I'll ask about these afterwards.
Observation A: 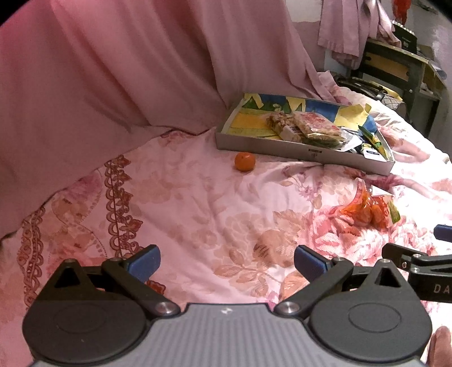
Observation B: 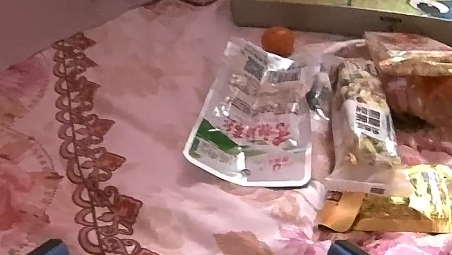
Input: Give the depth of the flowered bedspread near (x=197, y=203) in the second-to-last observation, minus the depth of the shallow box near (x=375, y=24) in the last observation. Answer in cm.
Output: -9.9 cm
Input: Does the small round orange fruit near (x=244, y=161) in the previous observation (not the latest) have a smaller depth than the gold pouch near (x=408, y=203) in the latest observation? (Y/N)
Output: N
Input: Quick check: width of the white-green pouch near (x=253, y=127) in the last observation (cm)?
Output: 8.9 cm
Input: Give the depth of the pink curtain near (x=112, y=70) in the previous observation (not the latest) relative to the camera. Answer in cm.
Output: 31.7 cm
